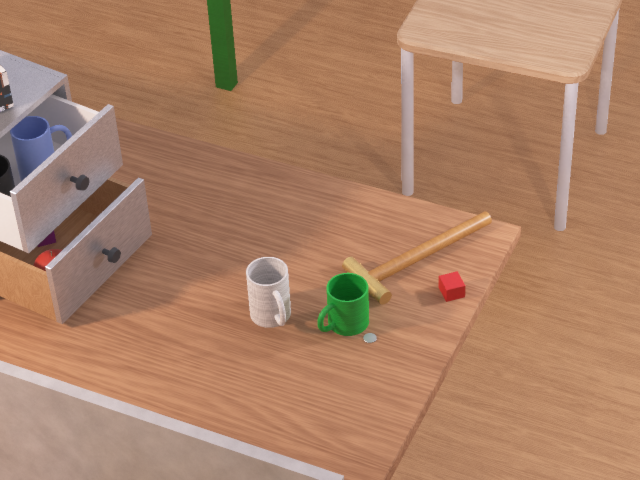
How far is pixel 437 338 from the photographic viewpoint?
271.4 centimetres

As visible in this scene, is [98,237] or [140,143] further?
[140,143]

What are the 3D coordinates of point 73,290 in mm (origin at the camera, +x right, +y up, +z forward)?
(-419, -86, 2748)

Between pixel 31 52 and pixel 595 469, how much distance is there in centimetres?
201.0

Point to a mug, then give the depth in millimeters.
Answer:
(33, 143), 2728 millimeters

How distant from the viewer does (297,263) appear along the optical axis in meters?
2.86

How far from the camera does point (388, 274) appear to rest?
2.81 m

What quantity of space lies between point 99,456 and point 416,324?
1.977 ft

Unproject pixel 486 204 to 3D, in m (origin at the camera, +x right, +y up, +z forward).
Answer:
(0.399, 0.085, 3.876)

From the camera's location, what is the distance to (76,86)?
428.2 centimetres

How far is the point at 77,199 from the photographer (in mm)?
2744

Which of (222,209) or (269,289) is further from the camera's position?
(222,209)

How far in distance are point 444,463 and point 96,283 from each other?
89.5 cm

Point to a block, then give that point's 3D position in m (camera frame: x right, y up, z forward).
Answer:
[451, 286], at (0.225, -0.079, 2.762)

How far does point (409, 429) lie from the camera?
2.57m

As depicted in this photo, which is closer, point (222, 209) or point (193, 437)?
point (193, 437)

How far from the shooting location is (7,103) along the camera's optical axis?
271.8 centimetres

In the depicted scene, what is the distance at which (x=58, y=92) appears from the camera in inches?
110.78

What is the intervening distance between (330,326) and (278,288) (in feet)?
0.36
